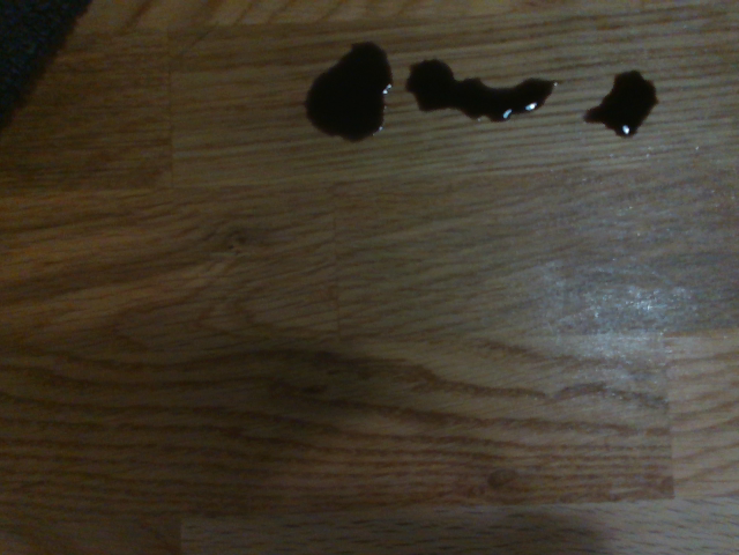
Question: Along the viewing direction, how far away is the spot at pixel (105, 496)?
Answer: Around 0.251 m.

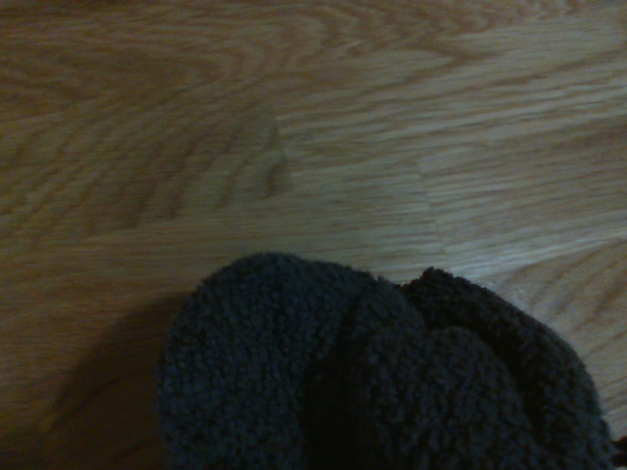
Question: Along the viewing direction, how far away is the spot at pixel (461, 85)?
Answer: Around 0.247 m.

